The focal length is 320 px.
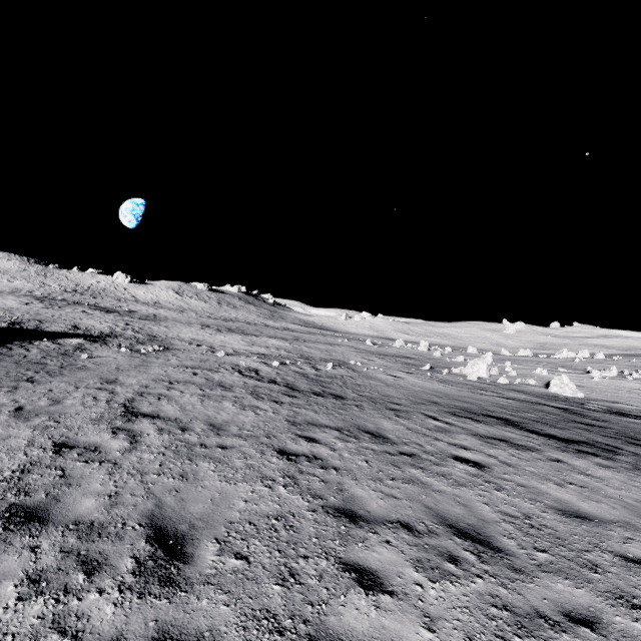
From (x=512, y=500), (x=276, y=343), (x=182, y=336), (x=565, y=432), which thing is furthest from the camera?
(x=276, y=343)

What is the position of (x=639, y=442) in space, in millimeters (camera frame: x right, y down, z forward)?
(11135, 4248, 11188)

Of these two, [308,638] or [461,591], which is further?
[461,591]

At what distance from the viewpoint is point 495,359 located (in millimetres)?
40750

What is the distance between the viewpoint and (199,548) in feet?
12.4

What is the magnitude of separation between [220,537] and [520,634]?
10.9 feet

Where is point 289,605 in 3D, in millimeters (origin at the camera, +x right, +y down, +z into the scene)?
(-301, 2810, 3160)

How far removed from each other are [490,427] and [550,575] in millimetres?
7281

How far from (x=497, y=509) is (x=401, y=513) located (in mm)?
1838

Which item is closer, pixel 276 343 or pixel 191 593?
pixel 191 593

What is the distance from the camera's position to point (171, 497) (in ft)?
15.4

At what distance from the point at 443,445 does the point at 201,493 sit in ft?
20.2

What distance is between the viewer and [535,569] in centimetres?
411

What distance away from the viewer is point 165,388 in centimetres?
1087

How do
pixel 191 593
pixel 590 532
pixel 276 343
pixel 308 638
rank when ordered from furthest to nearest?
1. pixel 276 343
2. pixel 590 532
3. pixel 191 593
4. pixel 308 638

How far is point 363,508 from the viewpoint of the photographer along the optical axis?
502 cm

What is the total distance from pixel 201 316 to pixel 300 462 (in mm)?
50745

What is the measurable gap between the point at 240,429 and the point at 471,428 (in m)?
7.30

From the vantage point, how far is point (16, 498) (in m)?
4.28

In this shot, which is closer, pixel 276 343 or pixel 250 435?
pixel 250 435

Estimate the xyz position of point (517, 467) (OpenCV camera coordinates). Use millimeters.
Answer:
(4596, 3426, 7484)

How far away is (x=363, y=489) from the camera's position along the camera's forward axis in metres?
5.61

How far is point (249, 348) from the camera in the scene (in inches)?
1001
